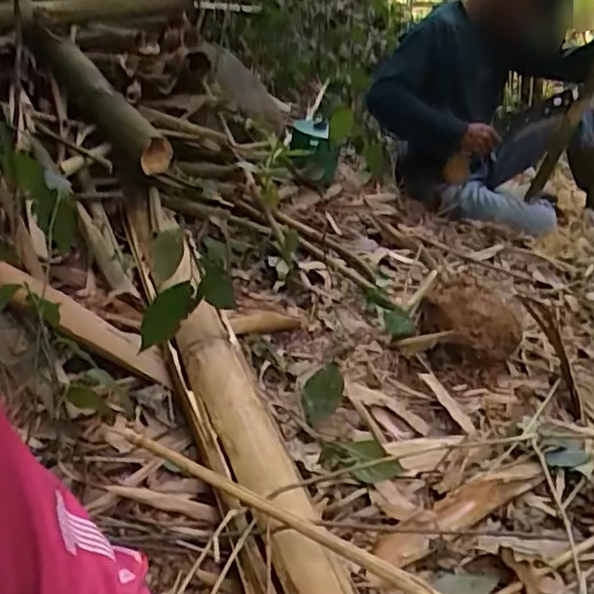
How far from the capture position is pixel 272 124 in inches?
63.73

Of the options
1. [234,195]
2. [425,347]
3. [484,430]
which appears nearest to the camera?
[484,430]

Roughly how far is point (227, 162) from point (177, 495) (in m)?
0.804

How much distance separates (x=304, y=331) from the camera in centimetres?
105.1

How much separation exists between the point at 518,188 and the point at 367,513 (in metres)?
2.059

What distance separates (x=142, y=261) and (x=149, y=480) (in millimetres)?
449

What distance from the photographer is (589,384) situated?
1.020m

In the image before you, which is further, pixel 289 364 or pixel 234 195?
pixel 234 195

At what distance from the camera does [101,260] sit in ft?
3.394

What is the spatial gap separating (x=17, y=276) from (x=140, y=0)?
116.1cm

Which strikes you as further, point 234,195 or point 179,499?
point 234,195

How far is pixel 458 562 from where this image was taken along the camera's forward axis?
710 mm

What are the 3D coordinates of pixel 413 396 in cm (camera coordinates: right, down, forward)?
(16.6, 14.2, 93.6)

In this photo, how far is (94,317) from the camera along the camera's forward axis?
0.881m

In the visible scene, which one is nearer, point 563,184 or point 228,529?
point 228,529

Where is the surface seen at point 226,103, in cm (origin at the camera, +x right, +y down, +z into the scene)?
(-16.3, -44.7, 151.8)

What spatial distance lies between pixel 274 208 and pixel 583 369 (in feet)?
2.139

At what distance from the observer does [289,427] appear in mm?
841

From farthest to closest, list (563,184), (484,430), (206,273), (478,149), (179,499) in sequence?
(563,184), (478,149), (484,430), (206,273), (179,499)

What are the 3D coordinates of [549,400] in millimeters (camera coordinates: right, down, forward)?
(373, 153, 964)

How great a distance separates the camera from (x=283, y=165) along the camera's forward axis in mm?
1483

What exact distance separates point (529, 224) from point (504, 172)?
21.9cm

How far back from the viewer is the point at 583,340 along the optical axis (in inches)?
48.95
